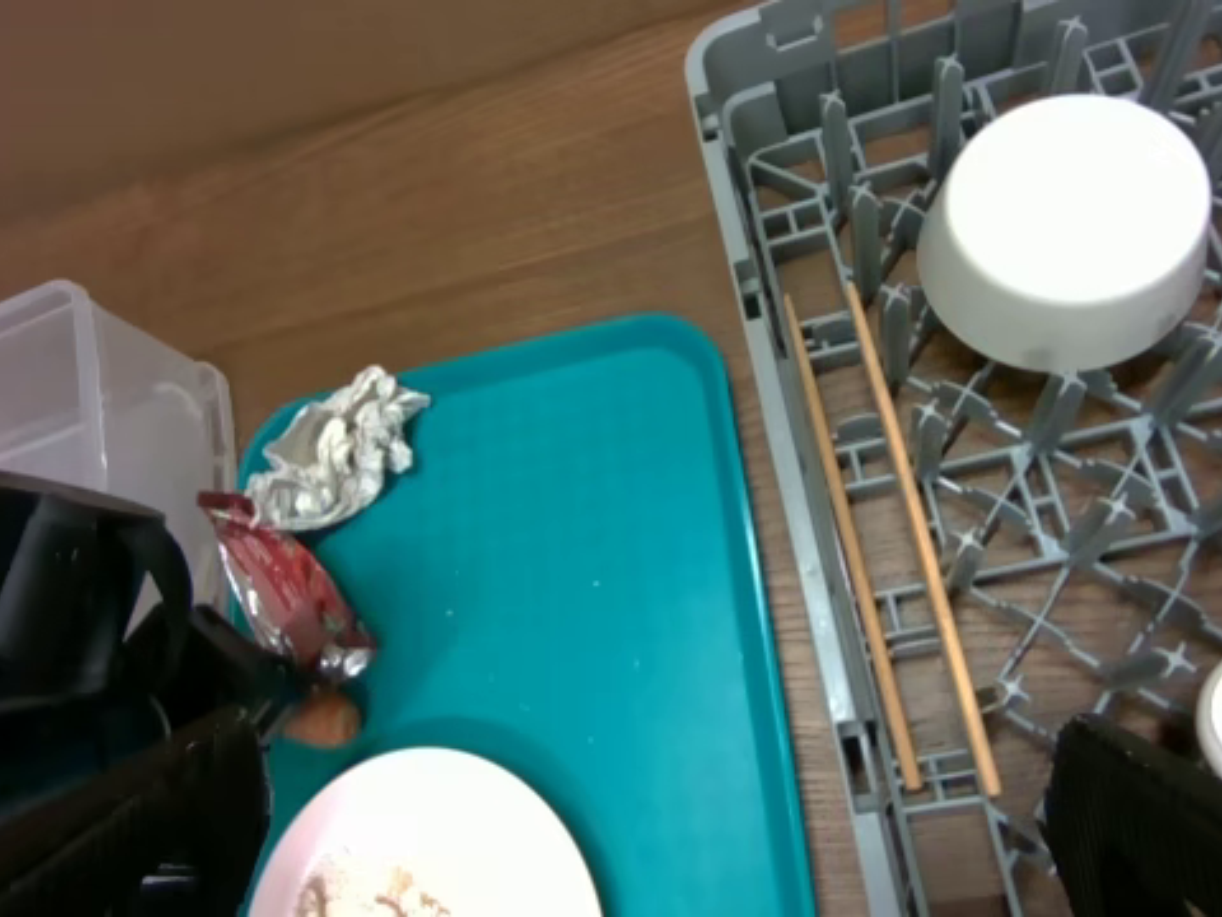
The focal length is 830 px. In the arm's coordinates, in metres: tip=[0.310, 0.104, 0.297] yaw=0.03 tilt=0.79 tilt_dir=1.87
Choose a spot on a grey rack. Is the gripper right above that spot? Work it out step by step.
Grey rack: at (1197, 505)
Going straight down, the gripper lands at: (827, 740)
Error right in the image ≈ 0.162 m
Error up in the image ≈ 0.096 m
Image right, in the arm's axes = (cos(yaw), sin(yaw)) = (cos(0.03), sin(0.03)) = (1.000, 0.030)
Image up, in the arm's axes = (-sin(yaw), cos(yaw)) = (-0.030, 1.000)
Move = error right · image right + error up · image up = 0.162 · (1.000, 0.030) + 0.096 · (-0.030, 1.000) = (0.159, 0.101) m
New position = tip + move = (0.310, 0.104) + (0.159, 0.101) = (0.469, 0.205) m
Distance to move = √(0.159² + 0.101²) = 0.188 m
Lined up (within 0.02 m)? 0.188 ≥ 0.02, so no
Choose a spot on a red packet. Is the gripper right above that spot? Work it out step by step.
Red packet: at (309, 627)
Going straight down, the gripper lands at: (827, 740)
Error right in the image ≈ -0.261 m
Error up in the image ≈ 0.053 m
Image right, in the arm's axes = (cos(yaw), sin(yaw)) = (cos(0.03), sin(0.03)) = (1.000, 0.030)
Image up, in the arm's axes = (-sin(yaw), cos(yaw)) = (-0.030, 1.000)
Move = error right · image right + error up · image up = -0.261 · (1.000, 0.030) + 0.053 · (-0.030, 1.000) = (-0.263, 0.045) m
New position = tip + move = (0.310, 0.104) + (-0.263, 0.045) = (0.047, 0.149) m
Distance to move = √((-0.263)² + 0.045²) = 0.267 m
Lined up (within 0.02 m)? 0.267 ≥ 0.02, so no
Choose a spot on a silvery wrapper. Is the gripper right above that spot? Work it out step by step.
Silvery wrapper: at (337, 449)
Going straight down, the gripper lands at: (827, 740)
Error right in the image ≈ -0.260 m
Error up in the image ≈ 0.151 m
Image right, in the arm's axes = (cos(yaw), sin(yaw)) = (cos(0.03), sin(0.03)) = (1.000, 0.030)
Image up, in the arm's axes = (-sin(yaw), cos(yaw)) = (-0.030, 1.000)
Move = error right · image right + error up · image up = -0.260 · (1.000, 0.030) + 0.151 · (-0.030, 1.000) = (-0.265, 0.143) m
New position = tip + move = (0.310, 0.104) + (-0.265, 0.143) = (0.045, 0.247) m
Distance to move = √((-0.265)² + 0.143²) = 0.301 m
Lined up (within 0.02 m)? 0.301 ≥ 0.02, so no
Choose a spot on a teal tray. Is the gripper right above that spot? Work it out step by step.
Teal tray: at (546, 564)
Going straight down, the gripper lands at: (827, 740)
Error right in the image ≈ -0.142 m
Error up in the image ≈ 0.087 m
Image right, in the arm's axes = (cos(yaw), sin(yaw)) = (cos(0.03), sin(0.03)) = (1.000, 0.030)
Image up, in the arm's axes = (-sin(yaw), cos(yaw)) = (-0.030, 1.000)
Move = error right · image right + error up · image up = -0.142 · (1.000, 0.030) + 0.087 · (-0.030, 1.000) = (-0.145, 0.083) m
New position = tip + move = (0.310, 0.104) + (-0.145, 0.083) = (0.165, 0.187) m
Distance to move = √((-0.145)² + 0.083²) = 0.167 m
Lined up (within 0.02 m)? 0.167 ≥ 0.02, so no
